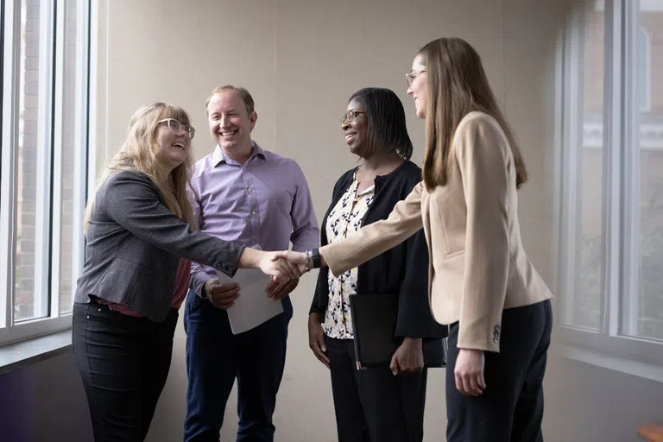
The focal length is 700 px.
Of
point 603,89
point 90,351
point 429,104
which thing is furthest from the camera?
point 603,89

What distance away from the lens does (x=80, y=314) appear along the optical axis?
6.88 ft

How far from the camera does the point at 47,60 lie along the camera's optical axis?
3.22 m

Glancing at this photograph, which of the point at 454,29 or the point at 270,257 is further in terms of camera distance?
the point at 454,29

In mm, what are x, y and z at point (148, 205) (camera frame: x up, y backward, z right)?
(47, -2166, -566)

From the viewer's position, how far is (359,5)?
154 inches

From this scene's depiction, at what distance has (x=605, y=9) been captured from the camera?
3.28m

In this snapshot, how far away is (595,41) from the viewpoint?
3.33 meters

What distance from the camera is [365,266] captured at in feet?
7.36

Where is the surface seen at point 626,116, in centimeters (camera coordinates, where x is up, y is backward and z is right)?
(44, -291, 123)

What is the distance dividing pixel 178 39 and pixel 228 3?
344 millimetres

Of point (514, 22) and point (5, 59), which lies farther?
point (514, 22)

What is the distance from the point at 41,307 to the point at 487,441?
245cm

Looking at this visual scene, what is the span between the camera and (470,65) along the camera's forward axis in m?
1.67

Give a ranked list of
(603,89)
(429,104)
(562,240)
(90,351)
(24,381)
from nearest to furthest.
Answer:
1. (429,104)
2. (90,351)
3. (24,381)
4. (603,89)
5. (562,240)

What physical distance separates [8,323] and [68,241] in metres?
0.88

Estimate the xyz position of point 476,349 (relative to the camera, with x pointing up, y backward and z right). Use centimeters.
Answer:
(-27, -146, 30)

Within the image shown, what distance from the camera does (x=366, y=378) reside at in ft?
7.12

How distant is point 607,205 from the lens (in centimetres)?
307

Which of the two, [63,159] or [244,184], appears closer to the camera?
[244,184]

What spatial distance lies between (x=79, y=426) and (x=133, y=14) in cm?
217

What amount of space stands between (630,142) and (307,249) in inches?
55.0

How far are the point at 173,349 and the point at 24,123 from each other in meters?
1.49
